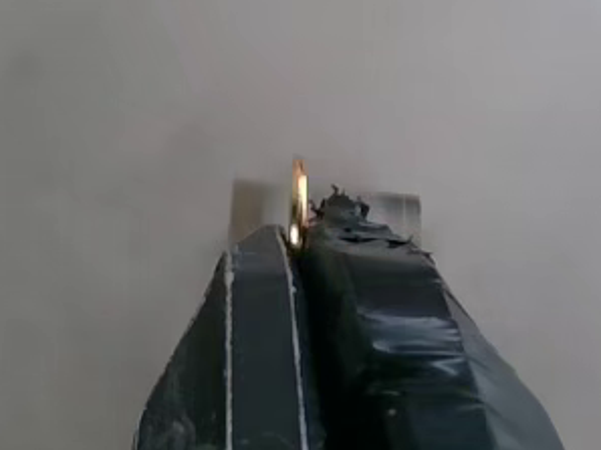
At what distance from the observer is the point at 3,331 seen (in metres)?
0.120

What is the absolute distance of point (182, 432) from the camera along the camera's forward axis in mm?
63

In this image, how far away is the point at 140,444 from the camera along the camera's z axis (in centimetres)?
6.4

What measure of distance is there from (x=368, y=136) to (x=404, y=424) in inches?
3.43

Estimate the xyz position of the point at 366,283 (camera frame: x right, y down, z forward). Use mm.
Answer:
(6, 5, 75)

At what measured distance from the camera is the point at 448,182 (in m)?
0.140

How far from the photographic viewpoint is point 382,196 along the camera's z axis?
0.446 ft

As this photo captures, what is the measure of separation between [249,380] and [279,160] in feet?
0.253

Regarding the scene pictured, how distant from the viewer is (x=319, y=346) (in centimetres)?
7.4

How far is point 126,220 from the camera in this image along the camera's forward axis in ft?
0.429

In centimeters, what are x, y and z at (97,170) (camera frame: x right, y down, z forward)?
(-3.5, -0.9, 13.5)

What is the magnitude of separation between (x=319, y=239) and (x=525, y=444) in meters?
0.031

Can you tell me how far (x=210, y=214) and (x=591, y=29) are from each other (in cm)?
8.9

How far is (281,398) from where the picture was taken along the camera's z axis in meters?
0.064

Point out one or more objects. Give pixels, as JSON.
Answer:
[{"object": "gold coin", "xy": [299, 200]}]
